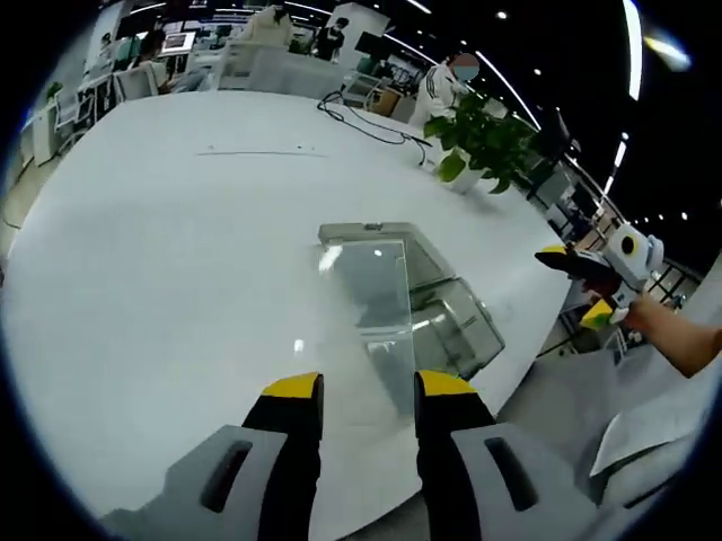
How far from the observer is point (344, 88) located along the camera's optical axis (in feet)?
6.995

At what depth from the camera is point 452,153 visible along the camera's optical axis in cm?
57.7

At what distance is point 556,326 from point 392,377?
106.70 inches

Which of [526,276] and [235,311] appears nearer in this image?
[235,311]

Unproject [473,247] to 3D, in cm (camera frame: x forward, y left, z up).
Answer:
(47.6, -23.0, 4.6)

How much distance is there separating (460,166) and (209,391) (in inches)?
27.54

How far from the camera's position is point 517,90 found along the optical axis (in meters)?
3.224

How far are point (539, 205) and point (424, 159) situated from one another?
4978mm

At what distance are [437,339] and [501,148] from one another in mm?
554

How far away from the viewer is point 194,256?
0.695 feet

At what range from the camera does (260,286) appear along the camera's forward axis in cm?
22.8

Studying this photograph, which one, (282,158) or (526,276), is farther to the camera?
(526,276)

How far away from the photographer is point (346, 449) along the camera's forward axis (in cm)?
16.1

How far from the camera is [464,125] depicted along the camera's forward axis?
540 mm

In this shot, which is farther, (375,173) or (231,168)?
(375,173)

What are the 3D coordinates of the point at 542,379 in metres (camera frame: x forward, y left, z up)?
(0.274, -0.283, -0.178)

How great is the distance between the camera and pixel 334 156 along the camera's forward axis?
1.599ft

